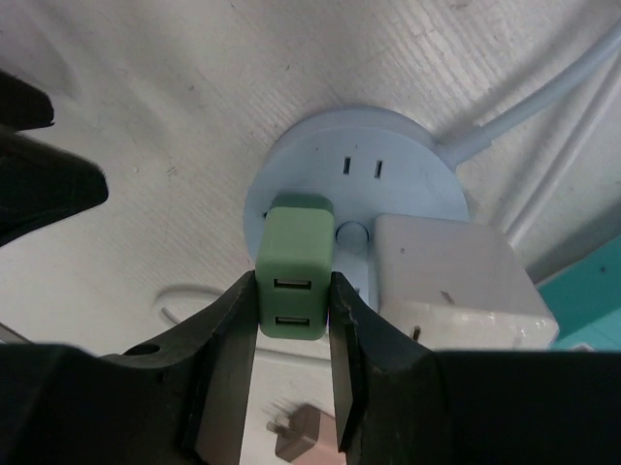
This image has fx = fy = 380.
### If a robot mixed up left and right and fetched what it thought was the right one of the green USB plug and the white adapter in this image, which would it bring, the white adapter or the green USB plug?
The green USB plug.

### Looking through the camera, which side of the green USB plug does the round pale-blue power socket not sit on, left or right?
Left.

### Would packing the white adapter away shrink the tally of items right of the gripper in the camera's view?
Yes.

